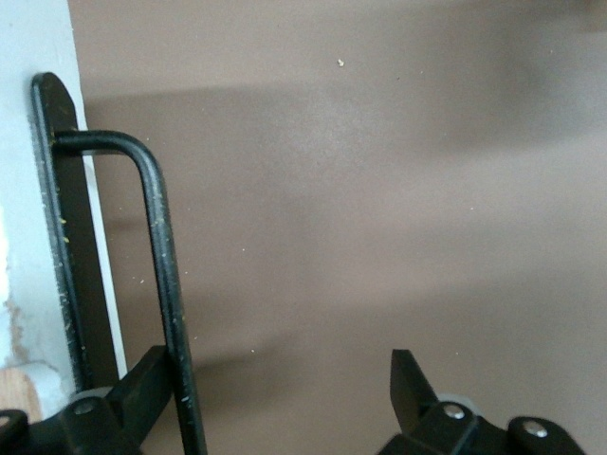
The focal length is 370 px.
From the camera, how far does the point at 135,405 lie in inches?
4.66

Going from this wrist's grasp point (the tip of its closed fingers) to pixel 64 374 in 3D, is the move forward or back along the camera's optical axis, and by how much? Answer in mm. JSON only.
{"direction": "back", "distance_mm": 36}

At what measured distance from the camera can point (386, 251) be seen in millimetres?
308

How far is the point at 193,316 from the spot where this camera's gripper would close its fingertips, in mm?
142

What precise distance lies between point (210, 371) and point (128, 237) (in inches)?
4.75

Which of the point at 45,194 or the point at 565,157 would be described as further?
the point at 565,157

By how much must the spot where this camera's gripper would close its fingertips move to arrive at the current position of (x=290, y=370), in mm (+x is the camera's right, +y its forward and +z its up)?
(-3, 134, -50)

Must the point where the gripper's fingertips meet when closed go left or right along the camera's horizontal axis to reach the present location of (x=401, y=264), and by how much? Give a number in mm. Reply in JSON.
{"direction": "right", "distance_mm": 91}

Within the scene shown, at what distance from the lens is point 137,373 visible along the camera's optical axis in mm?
125

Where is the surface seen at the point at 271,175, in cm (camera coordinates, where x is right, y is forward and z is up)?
(-2.7, 28.9, 4.4)

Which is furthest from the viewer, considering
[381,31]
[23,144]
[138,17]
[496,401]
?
[496,401]

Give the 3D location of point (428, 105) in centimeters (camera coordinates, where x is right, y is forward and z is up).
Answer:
(10.3, 30.9, 10.6)

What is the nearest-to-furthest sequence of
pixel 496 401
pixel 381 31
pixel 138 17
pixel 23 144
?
pixel 23 144 < pixel 138 17 < pixel 381 31 < pixel 496 401

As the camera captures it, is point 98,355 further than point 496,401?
No

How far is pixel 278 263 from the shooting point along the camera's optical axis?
0.293 metres

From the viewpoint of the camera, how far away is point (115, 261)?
0.894ft

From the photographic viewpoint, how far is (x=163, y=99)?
274mm

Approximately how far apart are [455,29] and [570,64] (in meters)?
0.115

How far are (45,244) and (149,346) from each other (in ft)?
0.563

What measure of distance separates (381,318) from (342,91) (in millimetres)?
190

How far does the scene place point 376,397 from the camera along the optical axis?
31.1 cm

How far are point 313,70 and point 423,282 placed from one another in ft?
0.647

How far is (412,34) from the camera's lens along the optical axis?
0.999ft

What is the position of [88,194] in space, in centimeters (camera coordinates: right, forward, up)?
(-8.9, 14.9, 1.5)

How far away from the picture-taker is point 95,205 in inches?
6.15

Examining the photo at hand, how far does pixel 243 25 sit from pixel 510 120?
24.0 centimetres
